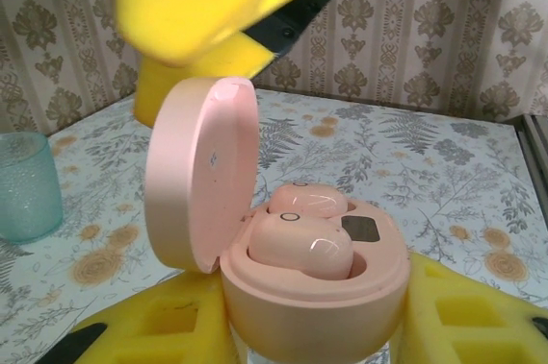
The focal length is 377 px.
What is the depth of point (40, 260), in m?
0.365
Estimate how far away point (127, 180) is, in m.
0.483
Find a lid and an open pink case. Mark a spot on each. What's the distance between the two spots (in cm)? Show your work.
Lid: at (203, 175), depth ≈ 7.5 cm
Open pink case: at (317, 300), depth ≈ 6.2 cm
Gap in the image plane ≈ 3.0 cm
Depth gap = 7.5 − 6.2 = 1.3 cm
Distance = √(gap in the image plane² + depth gap²) = √(3.0² + 1.3²) = 3.3 cm
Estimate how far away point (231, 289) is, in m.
0.068
